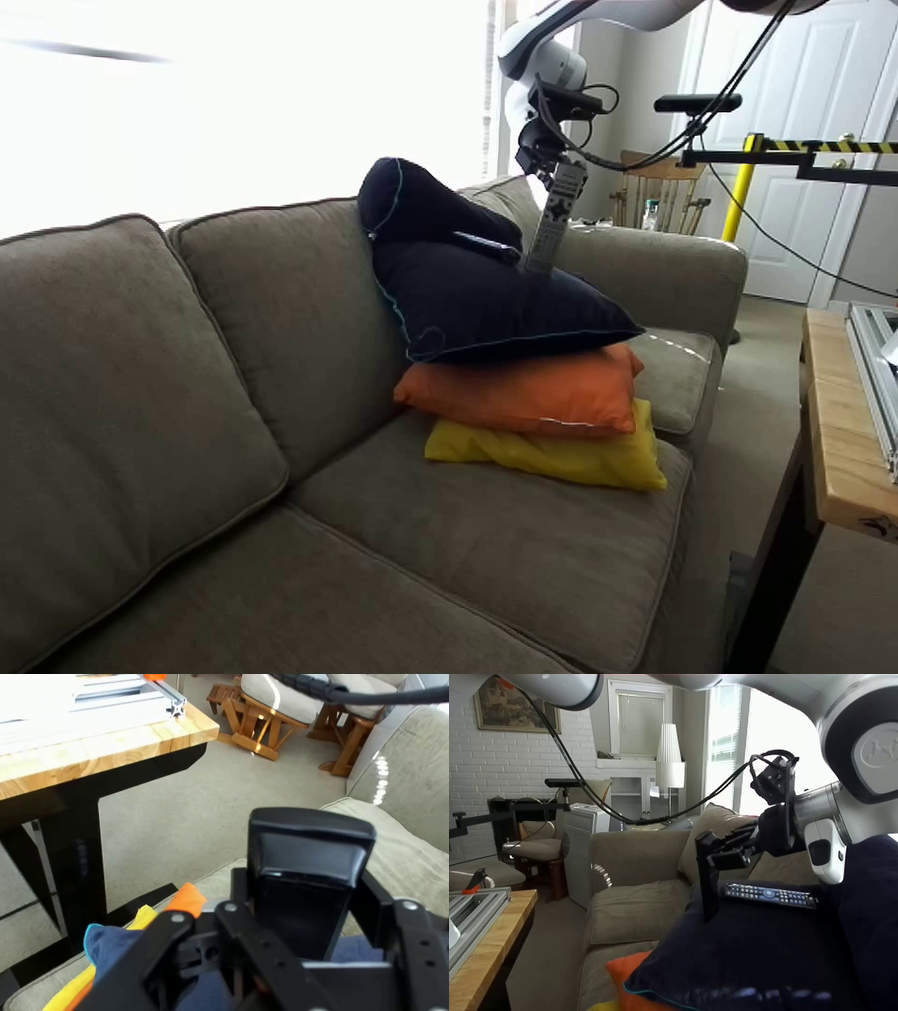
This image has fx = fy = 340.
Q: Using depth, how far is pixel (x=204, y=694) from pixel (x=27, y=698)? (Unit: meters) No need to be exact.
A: Roughly 2.1 meters in a straight line.
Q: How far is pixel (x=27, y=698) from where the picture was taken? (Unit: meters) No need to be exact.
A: Estimated at 0.5 meters.
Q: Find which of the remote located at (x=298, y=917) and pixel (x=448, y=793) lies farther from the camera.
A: Pixel (x=448, y=793), it's more distant.
